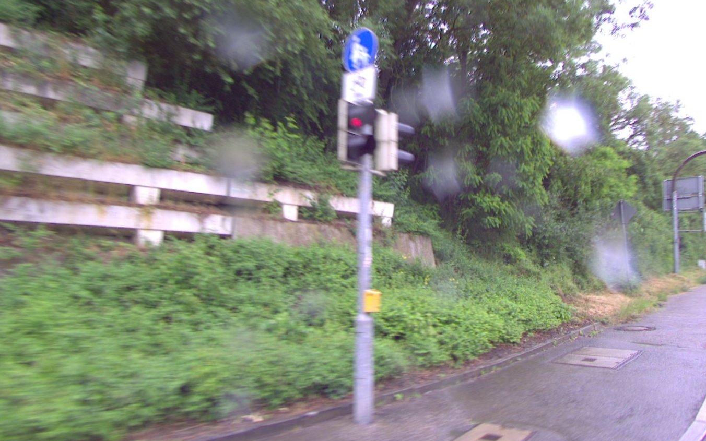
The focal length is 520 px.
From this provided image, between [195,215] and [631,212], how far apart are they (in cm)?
1734

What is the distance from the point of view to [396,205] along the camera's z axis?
10957 millimetres

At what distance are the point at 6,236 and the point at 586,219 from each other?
1695 cm

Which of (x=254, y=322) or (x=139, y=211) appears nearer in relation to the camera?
(x=254, y=322)

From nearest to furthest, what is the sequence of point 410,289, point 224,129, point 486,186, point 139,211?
1. point 139,211
2. point 410,289
3. point 224,129
4. point 486,186

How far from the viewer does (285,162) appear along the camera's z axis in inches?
344

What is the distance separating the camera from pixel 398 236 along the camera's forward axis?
10262 millimetres

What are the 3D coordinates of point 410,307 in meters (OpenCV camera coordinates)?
(0.84, 1.22, 7.44)

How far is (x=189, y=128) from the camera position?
820 cm

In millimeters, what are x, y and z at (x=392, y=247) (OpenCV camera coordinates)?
(746, 486, 9513)

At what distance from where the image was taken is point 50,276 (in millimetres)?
5790

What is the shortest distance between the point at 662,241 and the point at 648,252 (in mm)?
4298

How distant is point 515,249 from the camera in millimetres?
12706

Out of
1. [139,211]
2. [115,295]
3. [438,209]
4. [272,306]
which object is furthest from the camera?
[438,209]

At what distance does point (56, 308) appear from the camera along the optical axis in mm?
5266

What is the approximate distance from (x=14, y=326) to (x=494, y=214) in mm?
9769

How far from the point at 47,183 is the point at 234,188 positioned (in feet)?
8.20

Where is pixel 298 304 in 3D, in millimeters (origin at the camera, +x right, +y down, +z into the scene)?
(-715, 1074, 6893)

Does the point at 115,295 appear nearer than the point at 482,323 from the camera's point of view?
Yes

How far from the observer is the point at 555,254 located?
14027 millimetres

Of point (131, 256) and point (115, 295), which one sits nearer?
point (115, 295)

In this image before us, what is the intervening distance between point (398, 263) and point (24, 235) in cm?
587

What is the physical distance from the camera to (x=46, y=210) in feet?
20.7
